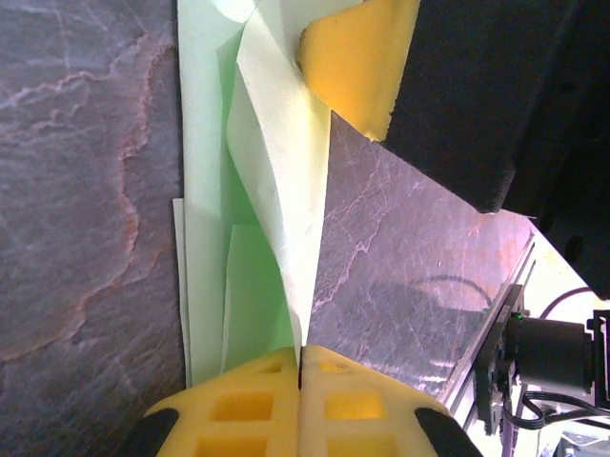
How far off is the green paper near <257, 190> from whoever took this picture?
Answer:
3.6 in.
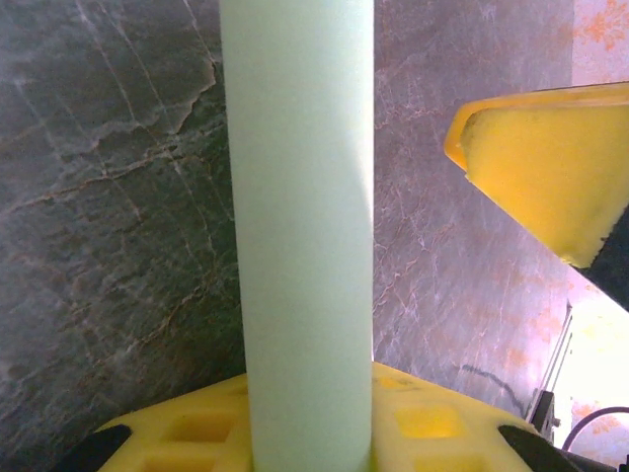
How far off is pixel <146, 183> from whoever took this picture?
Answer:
3.0 in.
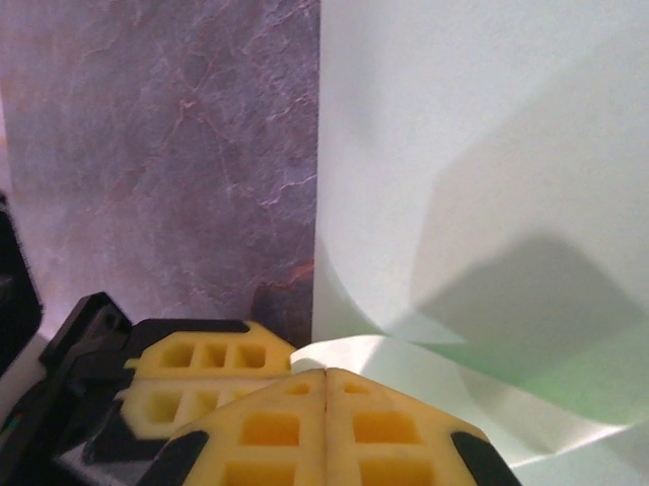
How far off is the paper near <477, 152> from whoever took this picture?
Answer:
3.8 in.
